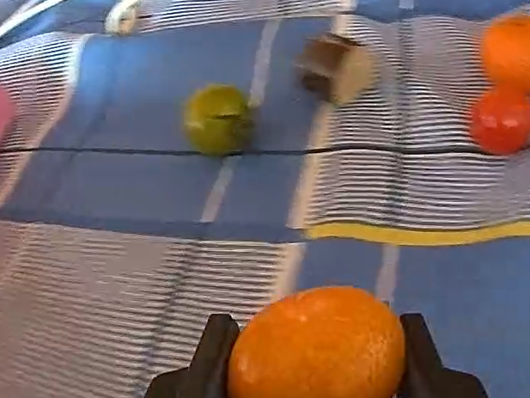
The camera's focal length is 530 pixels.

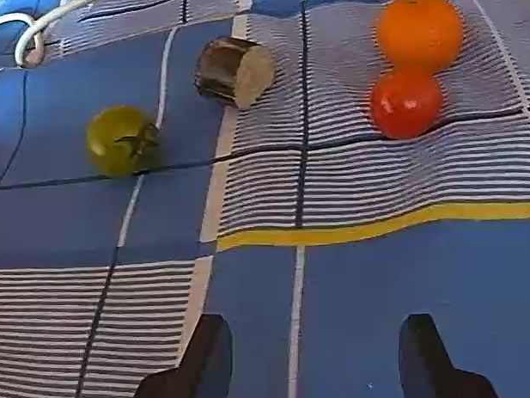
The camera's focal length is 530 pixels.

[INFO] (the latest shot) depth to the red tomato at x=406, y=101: 8 inches
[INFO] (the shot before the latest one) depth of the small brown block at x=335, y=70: 9 inches
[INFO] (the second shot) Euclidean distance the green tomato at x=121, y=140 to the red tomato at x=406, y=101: 5 inches
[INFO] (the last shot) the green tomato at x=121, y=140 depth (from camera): 9 inches
